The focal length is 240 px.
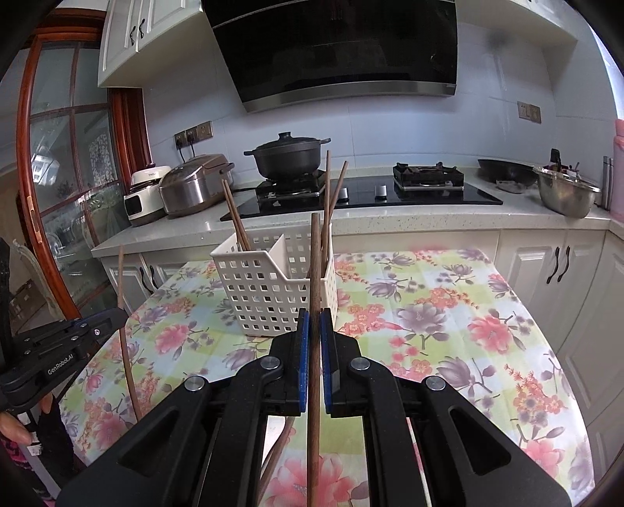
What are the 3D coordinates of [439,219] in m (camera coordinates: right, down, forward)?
(0.275, -0.084, 0.473)

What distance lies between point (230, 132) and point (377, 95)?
2.335 feet

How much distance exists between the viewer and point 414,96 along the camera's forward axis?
81.1 centimetres

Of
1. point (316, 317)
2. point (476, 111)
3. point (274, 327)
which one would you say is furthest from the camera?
point (476, 111)

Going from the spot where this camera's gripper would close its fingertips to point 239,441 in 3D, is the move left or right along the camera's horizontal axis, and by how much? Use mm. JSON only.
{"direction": "left", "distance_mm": 19}

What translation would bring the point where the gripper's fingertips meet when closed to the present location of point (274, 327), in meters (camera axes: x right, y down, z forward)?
(-0.057, 0.065, 0.206)

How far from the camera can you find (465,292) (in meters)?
0.37

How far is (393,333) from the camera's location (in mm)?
322

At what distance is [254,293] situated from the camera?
309mm

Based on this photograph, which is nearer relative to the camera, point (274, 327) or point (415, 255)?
point (274, 327)

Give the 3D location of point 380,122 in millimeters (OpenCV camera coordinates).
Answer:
(289, -589, 901)

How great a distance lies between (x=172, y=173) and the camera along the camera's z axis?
796 mm

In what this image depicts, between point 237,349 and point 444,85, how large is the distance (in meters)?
1.10

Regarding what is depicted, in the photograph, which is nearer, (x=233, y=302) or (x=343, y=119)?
(x=233, y=302)

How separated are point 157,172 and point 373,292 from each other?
105.3 centimetres

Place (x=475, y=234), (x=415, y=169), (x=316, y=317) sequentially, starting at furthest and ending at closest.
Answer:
(x=415, y=169)
(x=475, y=234)
(x=316, y=317)

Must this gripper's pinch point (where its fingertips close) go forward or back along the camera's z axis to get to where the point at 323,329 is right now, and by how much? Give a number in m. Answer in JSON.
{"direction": "back", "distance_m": 0.025}

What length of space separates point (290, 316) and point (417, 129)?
3.236 ft

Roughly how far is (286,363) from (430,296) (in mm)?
369

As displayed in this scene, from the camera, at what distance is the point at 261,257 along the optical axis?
28.0 centimetres

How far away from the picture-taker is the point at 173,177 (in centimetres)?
77.7

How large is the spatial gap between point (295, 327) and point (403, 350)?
0.502 feet

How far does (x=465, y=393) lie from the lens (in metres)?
0.21

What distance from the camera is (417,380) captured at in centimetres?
24.3

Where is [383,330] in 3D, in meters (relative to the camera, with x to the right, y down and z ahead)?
(0.102, 0.107, 0.331)

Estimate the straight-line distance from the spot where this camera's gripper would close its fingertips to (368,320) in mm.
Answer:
250

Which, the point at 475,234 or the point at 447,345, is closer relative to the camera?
the point at 447,345
